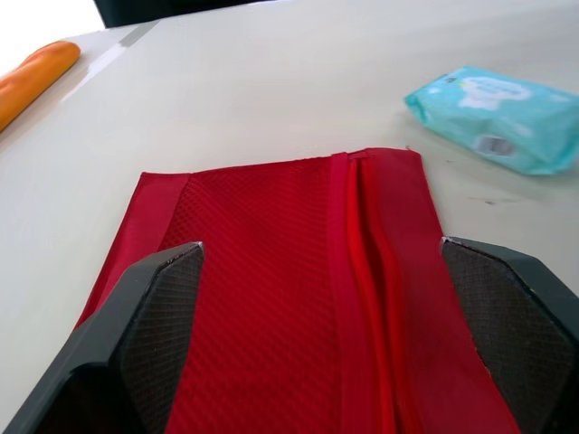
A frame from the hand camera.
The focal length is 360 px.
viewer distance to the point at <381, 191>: 7 in
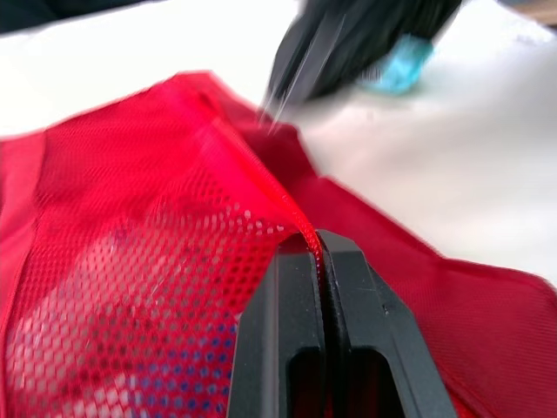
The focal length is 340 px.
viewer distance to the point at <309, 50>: 5 in
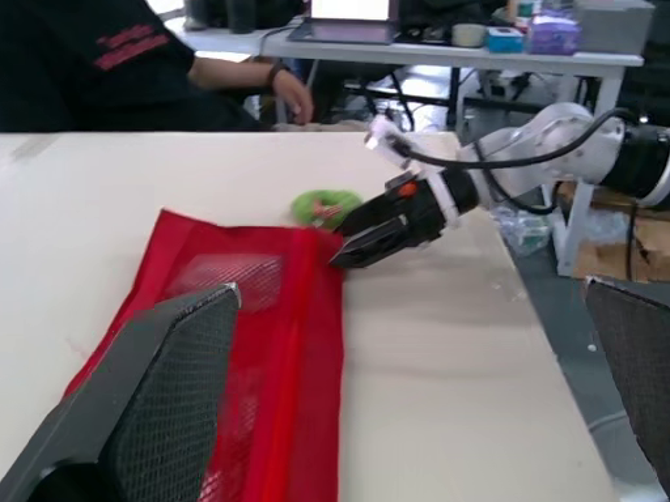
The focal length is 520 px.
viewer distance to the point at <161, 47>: 41 in
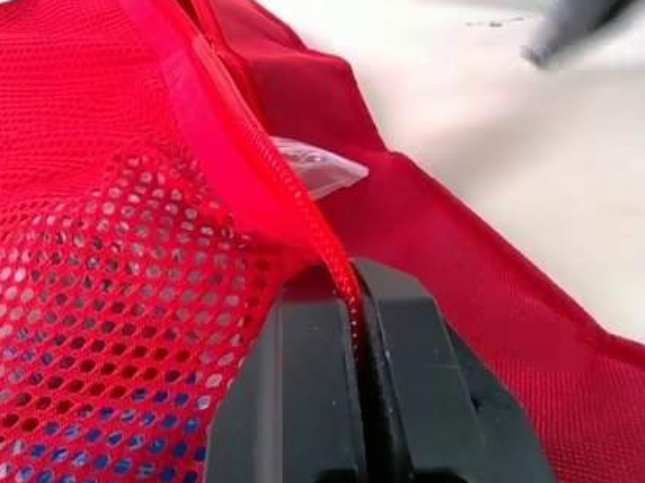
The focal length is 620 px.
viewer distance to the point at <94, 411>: 4 in
